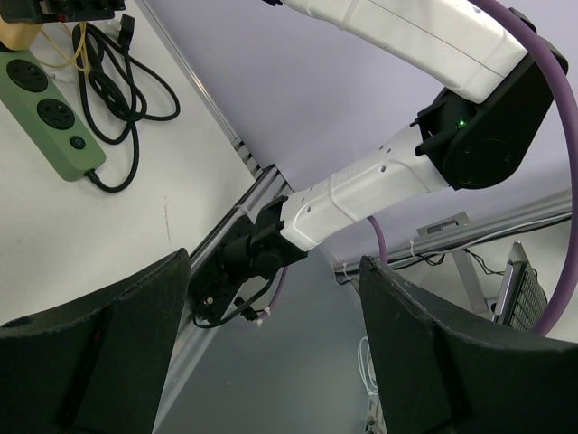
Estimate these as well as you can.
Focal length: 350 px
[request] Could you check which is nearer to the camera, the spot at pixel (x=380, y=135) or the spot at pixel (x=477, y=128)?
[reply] the spot at pixel (x=477, y=128)
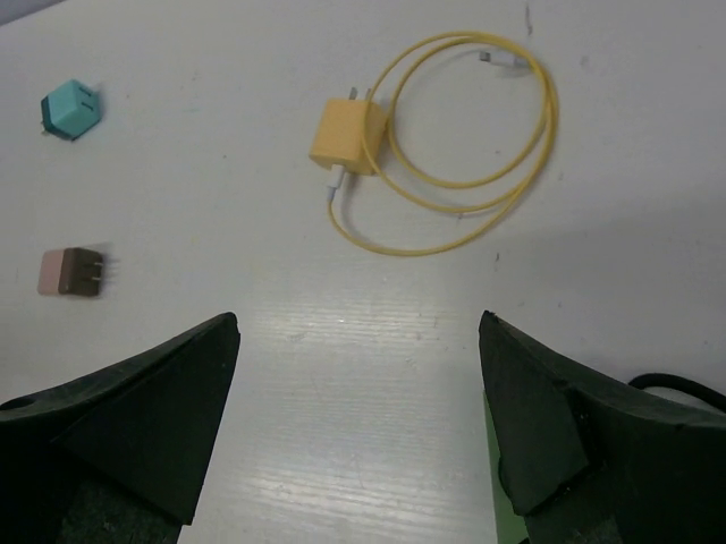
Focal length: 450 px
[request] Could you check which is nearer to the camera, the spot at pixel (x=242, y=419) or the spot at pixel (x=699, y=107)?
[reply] the spot at pixel (x=699, y=107)
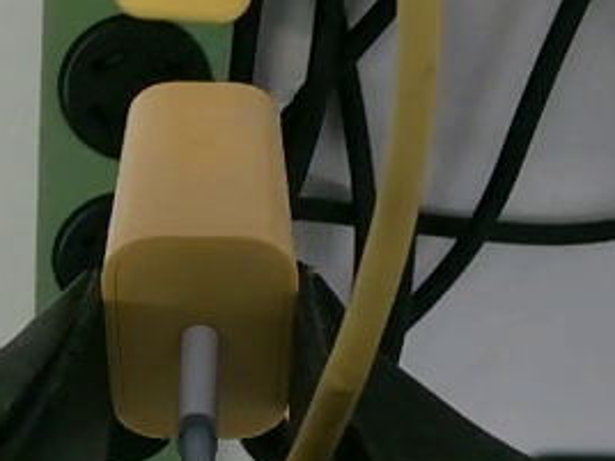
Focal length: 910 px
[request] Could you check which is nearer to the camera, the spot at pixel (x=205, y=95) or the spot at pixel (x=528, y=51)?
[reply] the spot at pixel (x=205, y=95)
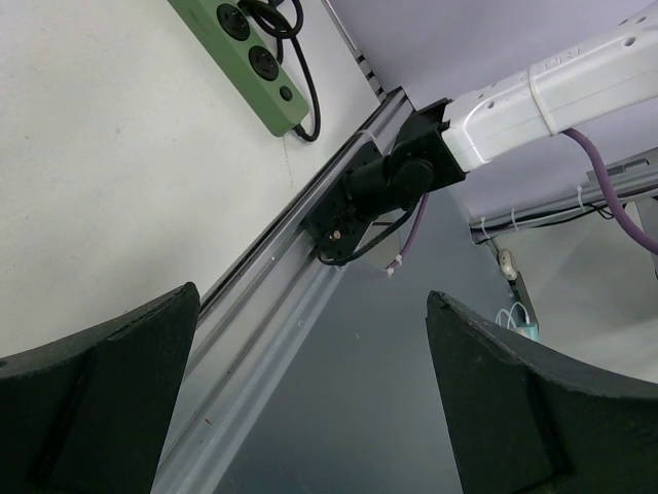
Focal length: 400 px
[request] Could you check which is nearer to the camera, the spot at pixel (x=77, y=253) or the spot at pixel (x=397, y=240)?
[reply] the spot at pixel (x=77, y=253)
